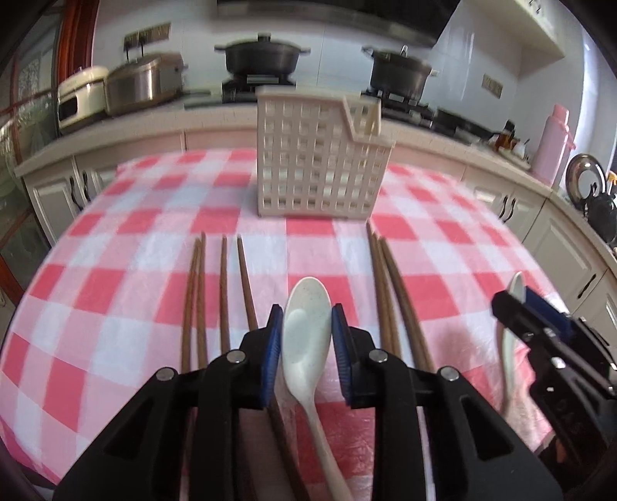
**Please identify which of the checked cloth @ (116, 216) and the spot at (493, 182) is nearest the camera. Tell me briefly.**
The checked cloth @ (116, 216), I think.

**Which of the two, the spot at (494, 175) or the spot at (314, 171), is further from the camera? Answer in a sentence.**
The spot at (494, 175) is the farther one.

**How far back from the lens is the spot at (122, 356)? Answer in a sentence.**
That's 5.1 in.

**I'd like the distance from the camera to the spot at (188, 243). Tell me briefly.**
9.2 in from the camera.

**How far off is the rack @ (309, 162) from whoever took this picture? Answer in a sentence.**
I'd say 9.3 in.

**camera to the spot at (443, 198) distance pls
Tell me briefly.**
Close to 16.0 in.

